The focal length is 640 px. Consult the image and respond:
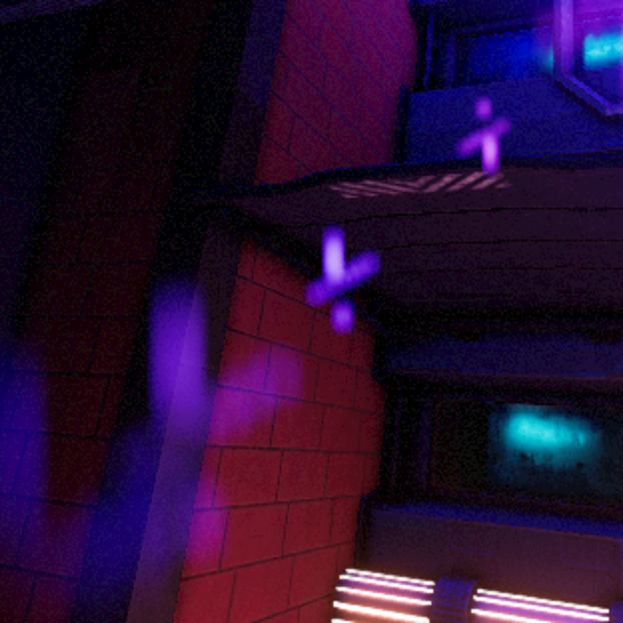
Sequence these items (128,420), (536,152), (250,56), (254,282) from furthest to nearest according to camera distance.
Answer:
(536,152), (254,282), (250,56), (128,420)

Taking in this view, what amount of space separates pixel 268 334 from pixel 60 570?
2.45 m

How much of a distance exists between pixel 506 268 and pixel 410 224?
1616 millimetres

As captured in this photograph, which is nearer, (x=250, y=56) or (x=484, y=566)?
(x=250, y=56)

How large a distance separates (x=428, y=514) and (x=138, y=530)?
4124 mm

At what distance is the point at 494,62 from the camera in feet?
32.0

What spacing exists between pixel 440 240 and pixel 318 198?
1447 millimetres

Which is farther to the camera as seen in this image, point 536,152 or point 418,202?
point 536,152

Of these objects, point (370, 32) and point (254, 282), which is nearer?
point (254, 282)

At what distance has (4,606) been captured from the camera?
5.97 m

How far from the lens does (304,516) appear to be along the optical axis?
7439 millimetres

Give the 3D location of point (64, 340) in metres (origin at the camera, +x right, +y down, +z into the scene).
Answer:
(-2.14, 0.18, 6.39)

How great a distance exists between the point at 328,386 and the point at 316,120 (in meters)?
3.13

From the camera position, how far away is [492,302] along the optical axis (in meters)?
7.71

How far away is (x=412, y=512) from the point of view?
8369 mm

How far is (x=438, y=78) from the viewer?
10.0 m

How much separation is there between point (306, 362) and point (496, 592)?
3.24m

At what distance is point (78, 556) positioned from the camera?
5.72 m

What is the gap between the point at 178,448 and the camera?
5469mm

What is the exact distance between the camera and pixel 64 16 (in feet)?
23.6

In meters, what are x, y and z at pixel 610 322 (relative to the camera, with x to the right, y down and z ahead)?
(3.56, 0.13, 7.24)

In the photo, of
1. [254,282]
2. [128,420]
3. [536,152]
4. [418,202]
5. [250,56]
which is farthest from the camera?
[536,152]

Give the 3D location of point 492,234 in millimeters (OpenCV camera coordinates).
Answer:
(1630, -692, 5499)
